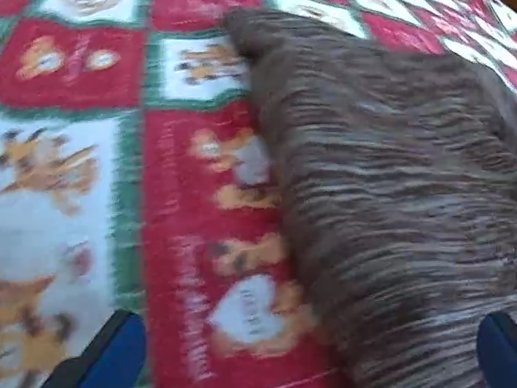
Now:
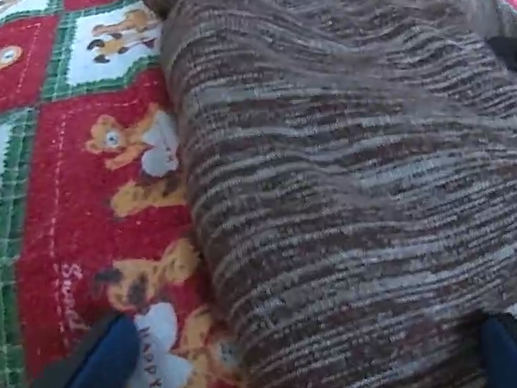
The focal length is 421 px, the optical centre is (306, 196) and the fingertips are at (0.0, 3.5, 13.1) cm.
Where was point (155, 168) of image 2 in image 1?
[249, 178]
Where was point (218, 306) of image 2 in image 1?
[302, 281]
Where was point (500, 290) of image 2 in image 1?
[498, 285]
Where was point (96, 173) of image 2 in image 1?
[202, 173]
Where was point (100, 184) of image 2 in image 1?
[207, 182]
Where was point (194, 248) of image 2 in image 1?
[285, 239]
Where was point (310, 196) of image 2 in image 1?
[372, 214]
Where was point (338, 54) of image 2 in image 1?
[386, 115]
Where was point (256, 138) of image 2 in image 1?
[338, 172]
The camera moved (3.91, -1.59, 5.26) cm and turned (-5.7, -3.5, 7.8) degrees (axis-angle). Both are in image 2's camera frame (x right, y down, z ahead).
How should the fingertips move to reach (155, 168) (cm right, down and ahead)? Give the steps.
Match in image 1: (249, 178)
Lens distortion: small
With the camera's turn undone = (249, 178) rotated by (5.7, 3.5, -7.8) degrees = (270, 142)
Shift in x = 270 - 155 = 115 px
Pixels from centre = 270 - 306 = -36 px
Depth = (focal length * move right - pixels from centre * move ahead) / shift = (421 * 3.91 - (-36) * 5.26) / 115 = (1646.11 - (-189.36)) / 115 = 1835.47 / 115 = 16.0 cm
Right of the camera: about -6.0 cm
Down from the camera: about -1.1 cm
Offset = (right, down, depth) - fingertips = (-6.0, -1.1, 16.0) - (0.0, 3.5, 13.1) = (-6.0, -4.6, 2.9) cm
Between the fingers? no
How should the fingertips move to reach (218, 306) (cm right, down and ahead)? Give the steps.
Match in image 1: (302, 281)
Lens distortion: small
With the camera's turn undone = (302, 281) rotated by (5.7, 3.5, -7.8) degrees = (336, 236)
Shift in x = 336 - 218 = 118 px
Pixels from centre = 336 - 306 = 30 px
Depth = (focal length * move right - pixels from centre * move ahead) / shift = (421 * 3.91 - 30 * 5.26) / 118 = (1646.11 - 157.8) / 118 = 1488.31 / 118 = 12.6 cm
Right of the camera = (x - centre x) * depth / focal length = (218 - 306) * 12.6 / 421 = -2.6 cm
Down from the camera = (y - centre y) * depth / focal length = (306 - 196) * 12.6 / 421 = 3.3 cm
Offset = (right, down, depth) - fingertips = (-2.6, 3.3, 12.6) - (0.0, 3.5, 13.1) = (-2.6, -0.2, -0.5) cm
Between the fingers? maybe
